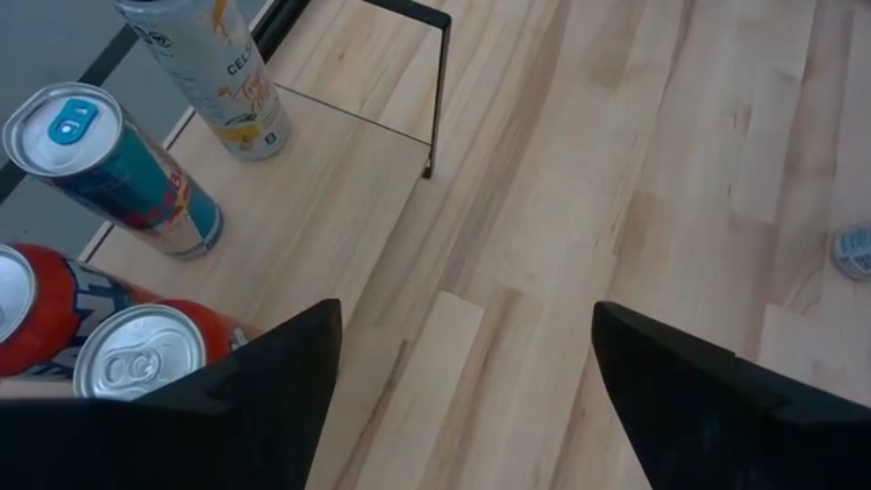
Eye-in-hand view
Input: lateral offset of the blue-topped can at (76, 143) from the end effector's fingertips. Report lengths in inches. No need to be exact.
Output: 7in left, roughly.
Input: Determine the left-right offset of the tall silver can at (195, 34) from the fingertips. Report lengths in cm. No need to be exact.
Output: 14cm left, roughly.
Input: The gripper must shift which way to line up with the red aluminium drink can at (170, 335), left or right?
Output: The answer is left.
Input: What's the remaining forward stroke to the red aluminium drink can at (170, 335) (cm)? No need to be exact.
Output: The red aluminium drink can at (170, 335) is 7cm ahead.
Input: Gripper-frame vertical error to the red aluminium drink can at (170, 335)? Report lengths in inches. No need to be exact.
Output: The gripper's vertical error to the red aluminium drink can at (170, 335), expressed in its own frame, is 2in down.
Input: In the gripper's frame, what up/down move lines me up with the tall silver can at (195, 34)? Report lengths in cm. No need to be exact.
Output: The up/down move of the end effector in its own frame that lines it up with the tall silver can at (195, 34) is 8cm up.
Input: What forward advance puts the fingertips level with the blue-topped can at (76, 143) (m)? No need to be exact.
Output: 0.12m or so.
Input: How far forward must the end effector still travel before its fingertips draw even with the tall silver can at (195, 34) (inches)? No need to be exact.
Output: About 6in along the axis.
